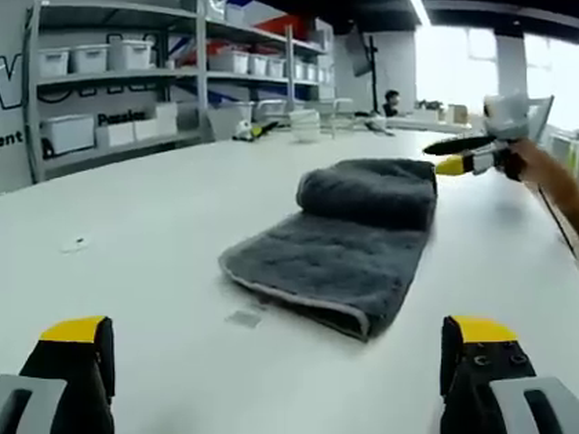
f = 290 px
Estimate how far from the lens pixel (305, 37) is. In millimetres, please. Number only. 4583
Let me know the depth of pixel (363, 269). In millimetres, please. Number only. 259
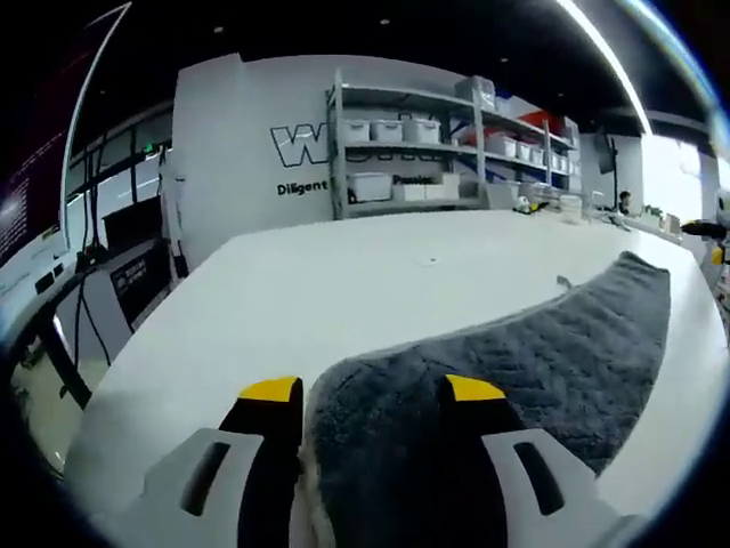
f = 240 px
Estimate how far from the lens pixel (491, 295) is. In millimetres, please. Number only. 277
Let me know the depth of pixel (347, 206). In millimetres, please. Number only. 2003
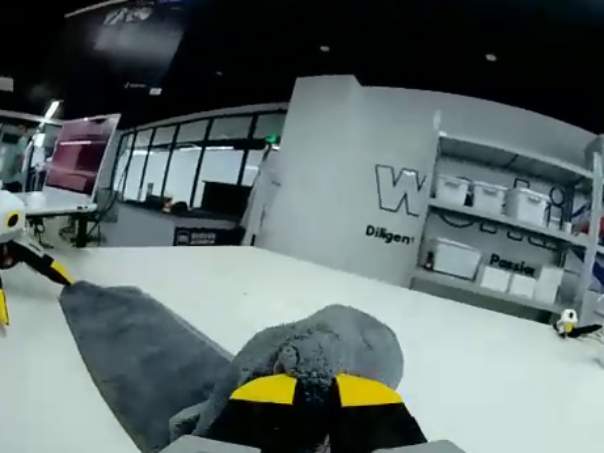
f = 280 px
Estimate how far from the lens pixel (405, 168) is. In millimetres, please. Number only. 2634
Let me know the depth of pixel (476, 389). In millimetres, please. Number only. 300
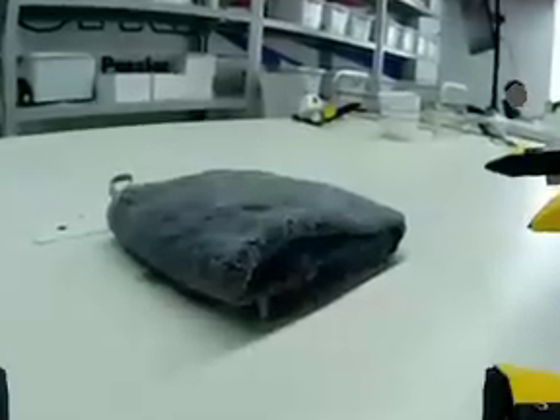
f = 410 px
Estimate how far from the lens pixel (304, 399) is. In millimetres, please. Number only. 189
Let me know the depth of pixel (321, 67). In millimetres, please. Number only. 4045
